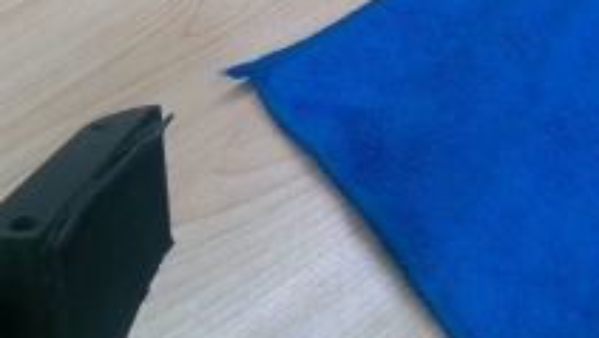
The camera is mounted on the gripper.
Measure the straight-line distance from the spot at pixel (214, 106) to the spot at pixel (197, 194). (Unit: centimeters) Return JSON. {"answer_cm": 3.2}
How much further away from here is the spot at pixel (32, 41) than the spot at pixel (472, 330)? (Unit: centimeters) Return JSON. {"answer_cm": 4.4}
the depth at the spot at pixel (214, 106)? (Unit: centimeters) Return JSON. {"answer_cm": 20.8}
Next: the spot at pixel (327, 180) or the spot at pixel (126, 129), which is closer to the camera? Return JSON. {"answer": "spot at pixel (126, 129)"}
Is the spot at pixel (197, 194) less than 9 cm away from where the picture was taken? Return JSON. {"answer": false}
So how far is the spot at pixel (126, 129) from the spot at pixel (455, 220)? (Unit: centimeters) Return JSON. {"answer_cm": 12.4}
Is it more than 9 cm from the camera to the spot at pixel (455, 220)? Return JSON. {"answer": true}
